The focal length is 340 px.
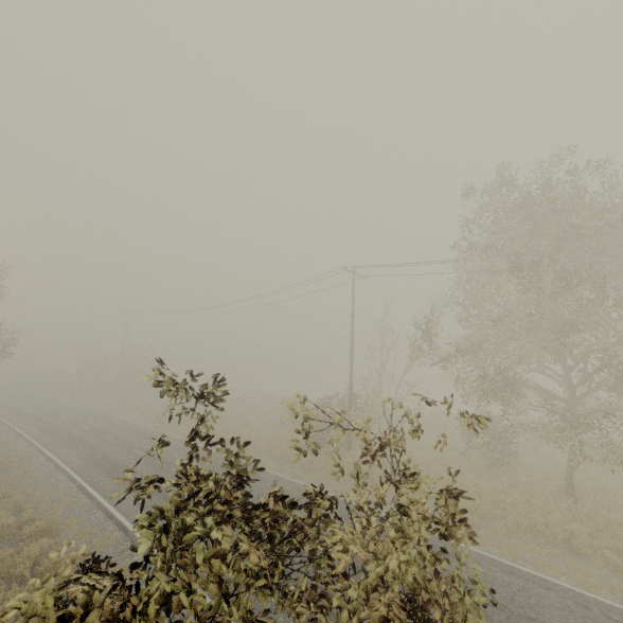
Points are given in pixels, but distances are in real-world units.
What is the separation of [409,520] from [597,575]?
1093cm

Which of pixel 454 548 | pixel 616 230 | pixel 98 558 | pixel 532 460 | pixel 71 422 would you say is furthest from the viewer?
pixel 71 422

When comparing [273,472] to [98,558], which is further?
[273,472]

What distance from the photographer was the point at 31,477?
55.0 feet

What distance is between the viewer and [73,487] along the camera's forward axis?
1550cm

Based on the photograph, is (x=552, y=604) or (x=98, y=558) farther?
(x=552, y=604)

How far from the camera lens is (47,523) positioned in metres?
11.3

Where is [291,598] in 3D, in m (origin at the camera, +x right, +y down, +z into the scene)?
(-0.24, 3.45, 4.04)

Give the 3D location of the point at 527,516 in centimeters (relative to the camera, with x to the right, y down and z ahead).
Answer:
(856, 818, 1359)

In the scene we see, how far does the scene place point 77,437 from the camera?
2360 cm

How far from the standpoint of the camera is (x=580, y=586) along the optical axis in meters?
9.48

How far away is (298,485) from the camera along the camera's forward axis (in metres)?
15.9

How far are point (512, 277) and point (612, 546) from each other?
9955 millimetres

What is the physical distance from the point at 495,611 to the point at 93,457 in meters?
20.4

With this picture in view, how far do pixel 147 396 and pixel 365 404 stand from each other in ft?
109

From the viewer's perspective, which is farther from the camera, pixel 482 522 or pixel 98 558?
pixel 482 522

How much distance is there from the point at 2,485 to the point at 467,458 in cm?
2365

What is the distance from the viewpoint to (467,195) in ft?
51.4

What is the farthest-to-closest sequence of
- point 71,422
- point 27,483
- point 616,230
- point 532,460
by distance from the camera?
point 71,422 → point 532,460 → point 27,483 → point 616,230

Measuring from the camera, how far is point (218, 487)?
3921mm

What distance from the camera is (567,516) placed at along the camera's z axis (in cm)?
1296
